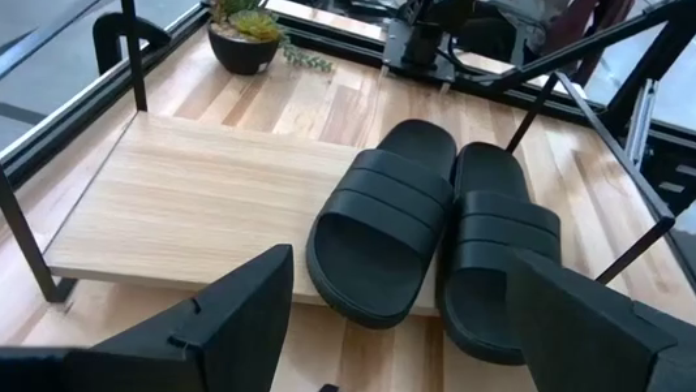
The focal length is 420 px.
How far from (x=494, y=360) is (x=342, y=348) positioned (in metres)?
0.123

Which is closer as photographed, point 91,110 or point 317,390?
point 317,390

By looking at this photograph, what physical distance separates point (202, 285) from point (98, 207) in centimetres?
11.1

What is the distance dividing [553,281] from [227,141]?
40.5cm

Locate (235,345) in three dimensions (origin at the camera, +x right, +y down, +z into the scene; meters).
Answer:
(-0.019, 0.025, 0.071)

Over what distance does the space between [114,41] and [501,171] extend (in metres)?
0.543

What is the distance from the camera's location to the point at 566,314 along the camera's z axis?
76mm

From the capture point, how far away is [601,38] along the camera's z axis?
0.641 metres

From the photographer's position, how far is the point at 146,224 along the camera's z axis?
0.348 meters

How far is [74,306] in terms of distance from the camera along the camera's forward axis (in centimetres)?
33.4

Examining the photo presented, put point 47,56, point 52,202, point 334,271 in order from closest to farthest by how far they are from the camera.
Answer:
point 334,271 → point 52,202 → point 47,56

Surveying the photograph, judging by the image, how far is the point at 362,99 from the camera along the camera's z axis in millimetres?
650

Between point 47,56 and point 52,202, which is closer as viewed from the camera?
point 52,202

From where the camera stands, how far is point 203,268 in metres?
0.331

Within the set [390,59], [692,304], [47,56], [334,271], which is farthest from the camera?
[47,56]

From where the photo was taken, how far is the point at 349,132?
22.78 inches

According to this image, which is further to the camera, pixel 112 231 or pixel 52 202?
pixel 52 202

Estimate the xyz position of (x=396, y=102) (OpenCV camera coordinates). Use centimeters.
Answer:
(7.8, -14.9, 66.6)

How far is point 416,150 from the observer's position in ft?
1.382

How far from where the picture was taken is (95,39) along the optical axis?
23.50 inches

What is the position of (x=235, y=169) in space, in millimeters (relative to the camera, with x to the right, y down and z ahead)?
(-109, -25, 415)

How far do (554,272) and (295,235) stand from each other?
11.95 inches

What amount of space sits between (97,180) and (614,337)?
400 mm
